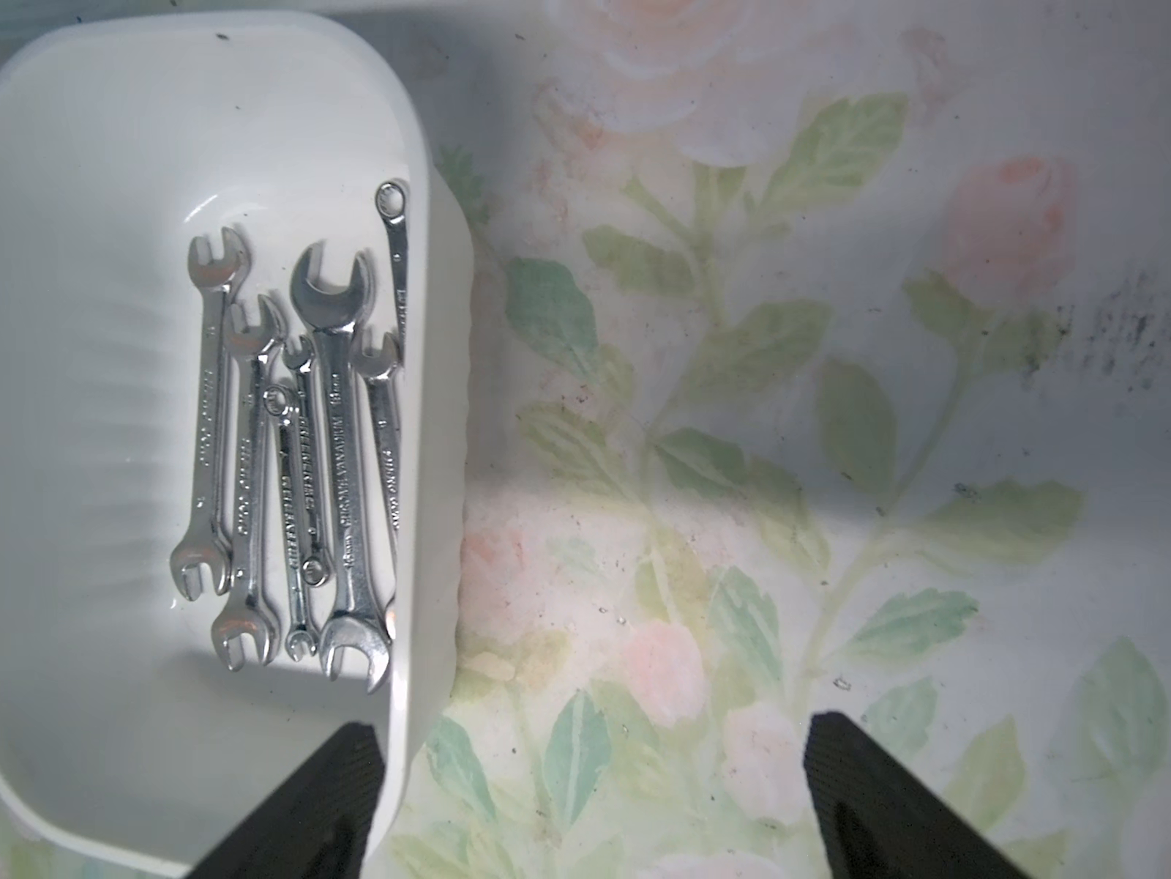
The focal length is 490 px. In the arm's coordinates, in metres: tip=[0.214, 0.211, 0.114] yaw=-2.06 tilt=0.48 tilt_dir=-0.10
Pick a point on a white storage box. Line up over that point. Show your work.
White storage box: pixel (69, 425)
Going straight down, the gripper lands at: (628, 582)
Offset right in the image ≈ -0.200 m
Offset up in the image ≈ 0.056 m
Image right, in the arm's axes = (cos(yaw), sin(yaw)) = (cos(-2.06), sin(-2.06)) = (-0.470, -0.883)
Image up, in the arm's axes = (-sin(yaw), cos(yaw)) = (0.883, -0.470)
Move = offset right × image right + offset up × image up = -0.200 × (-0.470, -0.883) + 0.056 × (0.883, -0.470) = (0.143, 0.150) m
New position = tip + move = (0.214, 0.211) + (0.143, 0.150) = (0.357, 0.361) m
Length of the move = √(0.143² + 0.150²) = 0.207 m
Lined up before the move (within 0.02 m)? 0.207 ≥ 0.02, so no
